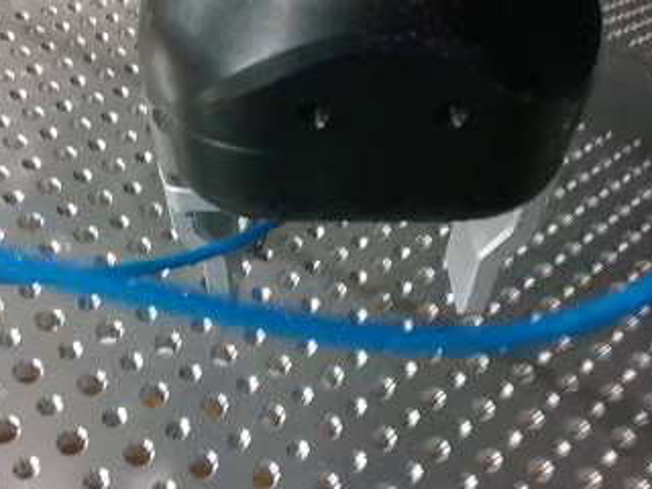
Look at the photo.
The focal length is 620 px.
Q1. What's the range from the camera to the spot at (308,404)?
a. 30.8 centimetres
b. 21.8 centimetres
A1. b. 21.8 centimetres

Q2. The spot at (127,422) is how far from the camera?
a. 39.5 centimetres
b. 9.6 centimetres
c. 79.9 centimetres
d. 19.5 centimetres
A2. d. 19.5 centimetres

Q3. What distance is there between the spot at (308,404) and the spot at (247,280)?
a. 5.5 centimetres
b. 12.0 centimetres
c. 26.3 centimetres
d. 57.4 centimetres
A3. a. 5.5 centimetres

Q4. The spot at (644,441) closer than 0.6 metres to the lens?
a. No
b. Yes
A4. b. Yes

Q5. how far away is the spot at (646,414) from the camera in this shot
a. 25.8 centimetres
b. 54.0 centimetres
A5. a. 25.8 centimetres

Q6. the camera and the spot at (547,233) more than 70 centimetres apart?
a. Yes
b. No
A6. b. No

